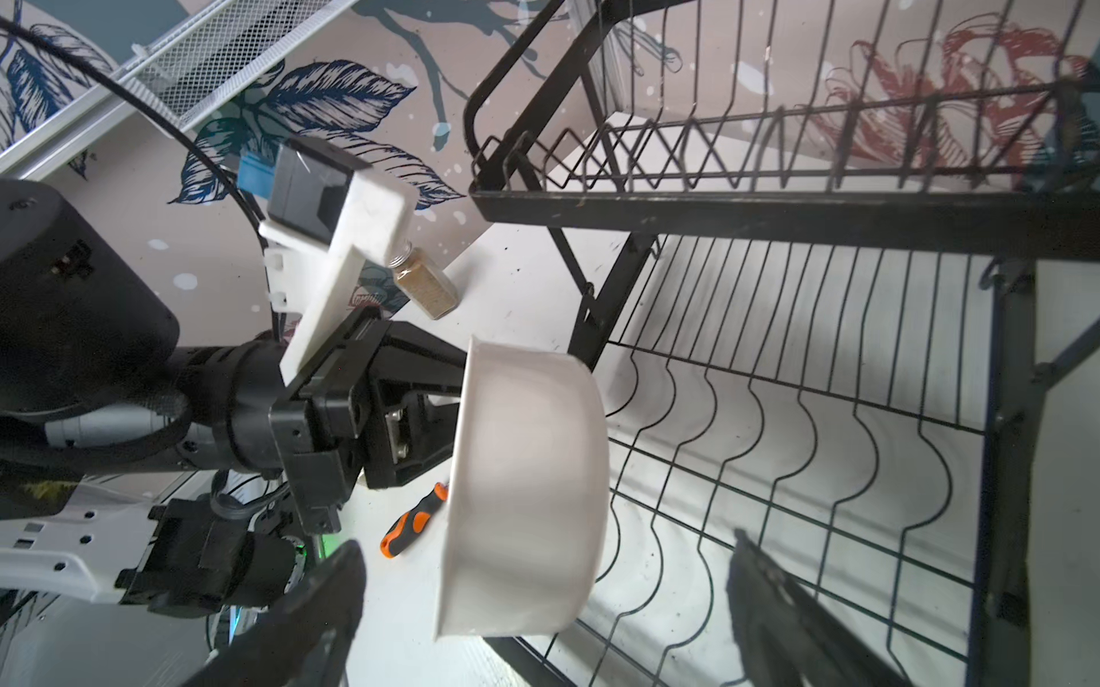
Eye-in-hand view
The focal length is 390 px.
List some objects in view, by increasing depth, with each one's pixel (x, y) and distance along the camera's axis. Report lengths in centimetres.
- orange black screwdriver: [409, 526]; 39.1 cm
- glass spice jar: [415, 273]; 51.8 cm

